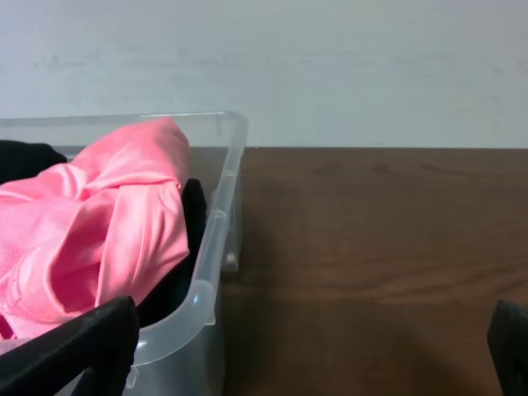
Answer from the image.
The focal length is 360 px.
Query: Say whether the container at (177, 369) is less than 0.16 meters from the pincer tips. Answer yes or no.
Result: Yes.
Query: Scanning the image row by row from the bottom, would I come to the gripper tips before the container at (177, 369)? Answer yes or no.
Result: No.
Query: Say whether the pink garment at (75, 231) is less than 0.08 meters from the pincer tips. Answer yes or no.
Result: No.
